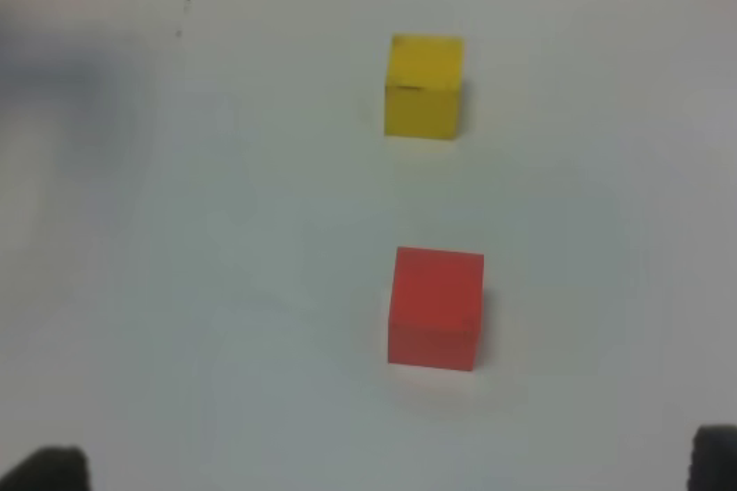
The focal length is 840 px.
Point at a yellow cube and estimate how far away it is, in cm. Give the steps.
Position in the image: (423, 89)
Edge pixels: (420, 136), (427, 36)
Span in the image = sqrt((427 - 420)**2 + (136 - 36)**2) = 100 px
Physical span ~ 5.4 cm
Distance = focal length * physical span / span in the image = 840 * 5.4 / 100 = 45.4 cm
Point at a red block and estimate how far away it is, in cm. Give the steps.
Position in the image: (438, 284)
Edge pixels: (430, 365), (442, 251)
Span in the image = sqrt((442 - 430)**2 + (365 - 251)**2) = 115 px
Physical span ~ 5.3 cm
Distance = focal length * physical span / span in the image = 840 * 5.3 / 115 = 38.7 cm
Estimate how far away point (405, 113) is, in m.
0.468
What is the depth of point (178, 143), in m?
0.484
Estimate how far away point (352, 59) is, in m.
0.525
